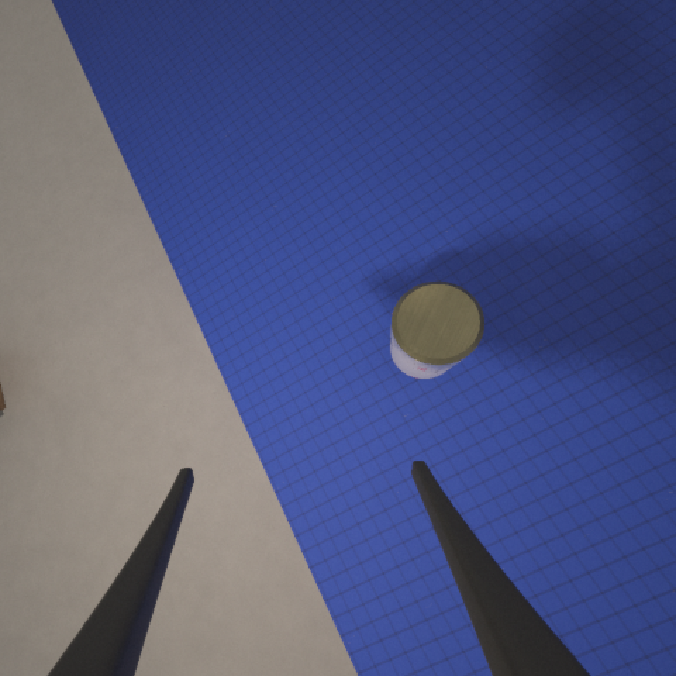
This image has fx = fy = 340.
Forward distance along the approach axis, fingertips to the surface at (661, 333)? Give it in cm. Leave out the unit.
19.9
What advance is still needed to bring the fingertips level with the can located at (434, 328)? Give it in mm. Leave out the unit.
144
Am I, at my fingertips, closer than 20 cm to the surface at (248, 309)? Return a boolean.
False
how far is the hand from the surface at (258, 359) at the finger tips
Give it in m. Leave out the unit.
0.302
